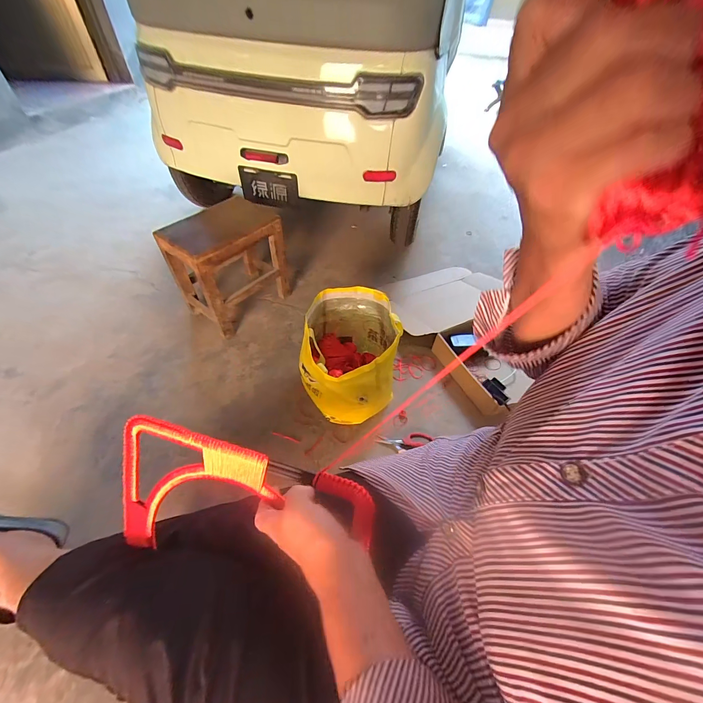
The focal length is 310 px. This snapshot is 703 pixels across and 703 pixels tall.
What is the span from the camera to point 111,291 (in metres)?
1.097

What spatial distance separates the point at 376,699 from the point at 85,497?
0.772 m

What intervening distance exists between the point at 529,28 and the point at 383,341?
0.717 m

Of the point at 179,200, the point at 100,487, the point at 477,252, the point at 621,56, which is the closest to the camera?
the point at 621,56

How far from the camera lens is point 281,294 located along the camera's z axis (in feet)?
3.477

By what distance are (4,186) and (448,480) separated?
2168 millimetres

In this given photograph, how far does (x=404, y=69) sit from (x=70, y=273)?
1.287m

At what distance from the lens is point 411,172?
92.9cm

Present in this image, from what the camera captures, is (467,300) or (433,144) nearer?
(433,144)

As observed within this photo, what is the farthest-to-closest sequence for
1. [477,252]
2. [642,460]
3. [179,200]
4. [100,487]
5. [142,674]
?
[179,200], [477,252], [100,487], [142,674], [642,460]

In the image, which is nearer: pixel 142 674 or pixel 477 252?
pixel 142 674

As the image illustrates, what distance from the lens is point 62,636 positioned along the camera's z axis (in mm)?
361

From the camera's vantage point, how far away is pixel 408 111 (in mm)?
828

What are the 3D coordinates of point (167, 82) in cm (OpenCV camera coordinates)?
(-56.1, -82.1, 95.7)

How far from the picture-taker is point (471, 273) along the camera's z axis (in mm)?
1216

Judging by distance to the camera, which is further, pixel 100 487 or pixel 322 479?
pixel 100 487

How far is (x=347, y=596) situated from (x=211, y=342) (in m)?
0.872

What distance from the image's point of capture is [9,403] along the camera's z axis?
808 mm

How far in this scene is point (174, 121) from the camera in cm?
100.9

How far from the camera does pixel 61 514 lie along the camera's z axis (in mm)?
654

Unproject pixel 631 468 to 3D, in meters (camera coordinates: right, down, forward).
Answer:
(0.162, 0.068, 0.182)

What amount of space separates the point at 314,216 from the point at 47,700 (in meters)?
1.339

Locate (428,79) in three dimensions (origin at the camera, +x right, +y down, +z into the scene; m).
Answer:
(0.190, -0.667, 0.769)
